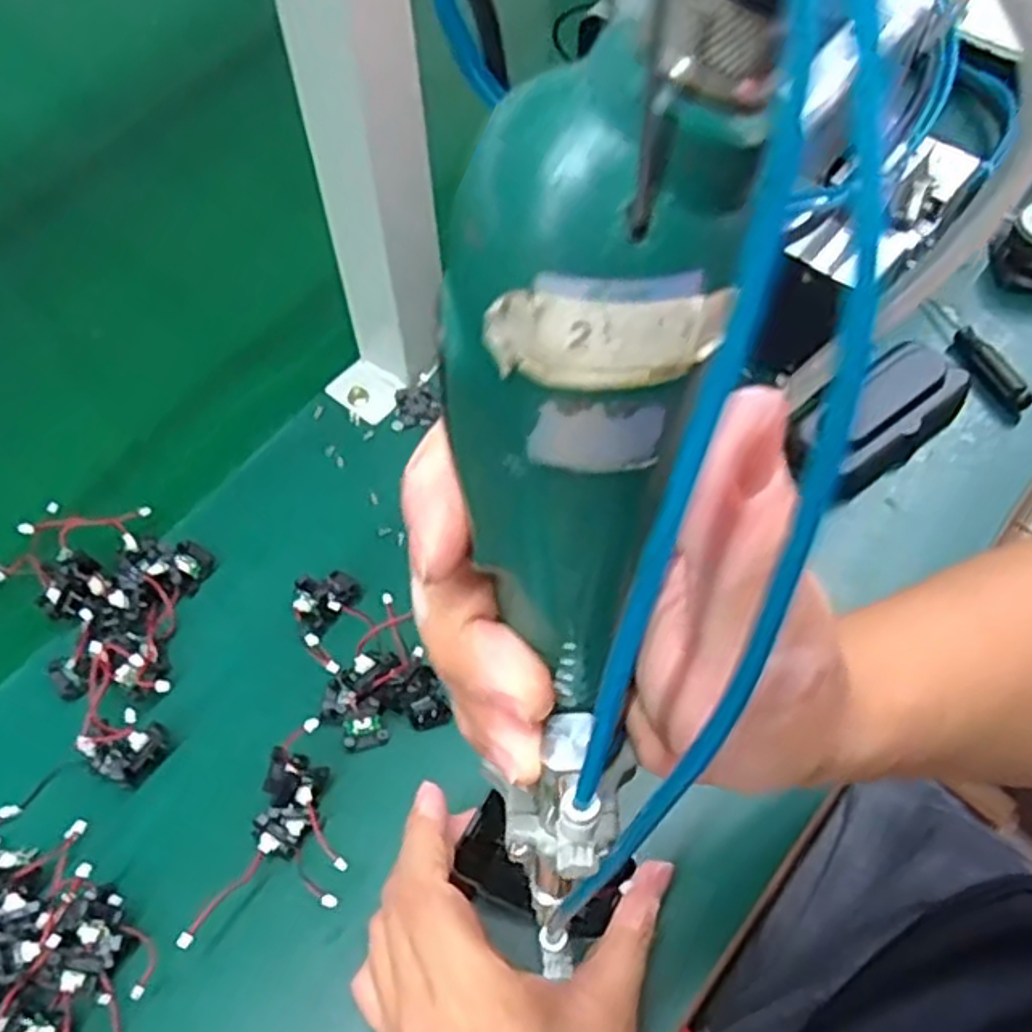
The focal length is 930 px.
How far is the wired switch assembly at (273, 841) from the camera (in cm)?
41.3
